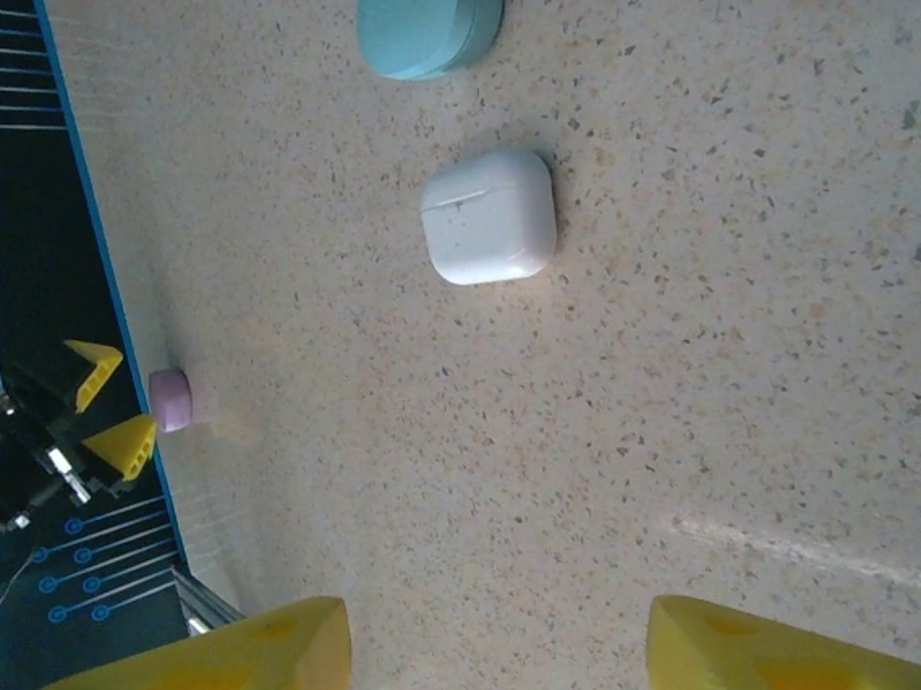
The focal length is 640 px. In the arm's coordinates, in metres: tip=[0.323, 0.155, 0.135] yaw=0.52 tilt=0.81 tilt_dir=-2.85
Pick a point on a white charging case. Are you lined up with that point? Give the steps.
White charging case: pixel (488, 208)
Where the gripper would land if it went straight down: (815, 421)
Gap right in the picture ≈ -0.108 m
Gap up in the picture ≈ 0.057 m
Picture right, in the arm's axes = (cos(yaw), sin(yaw)) = (cos(0.52), sin(0.52)) = (0.868, 0.497)
Picture up, in the arm's axes = (-sin(yaw), cos(yaw)) = (-0.497, 0.868)
Move = gap right × picture right + gap up × picture up = -0.108 × (0.868, 0.497) + 0.057 × (-0.497, 0.868) = (-0.122, -0.004) m
New position = tip + move = (0.323, 0.155) + (-0.122, -0.004) = (0.201, 0.151) m
Length of the move = √((-0.122)² + (-0.004)²) = 0.122 m
Lined up (within 0.02 m)? 0.122 ≥ 0.02, so no
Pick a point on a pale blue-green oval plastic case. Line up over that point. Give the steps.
Pale blue-green oval plastic case: pixel (415, 38)
Where the gripper would land if it went straight down: (815, 421)
Gap right in the picture ≈ -0.137 m
Gap up in the picture ≈ 0.114 m
Picture right, in the arm's axes = (cos(yaw), sin(yaw)) = (cos(0.52), sin(0.52)) = (0.868, 0.497)
Picture up, in the arm's axes = (-sin(yaw), cos(yaw)) = (-0.497, 0.868)
Move = gap right × picture right + gap up × picture up = -0.137 × (0.868, 0.497) + 0.114 × (-0.497, 0.868) = (-0.176, 0.031) m
New position = tip + move = (0.323, 0.155) + (-0.176, 0.031) = (0.147, 0.186) m
Length of the move = √((-0.176)² + 0.031²) = 0.179 m
Lined up before the move (within 0.02 m)? 0.179 ≥ 0.02, so no
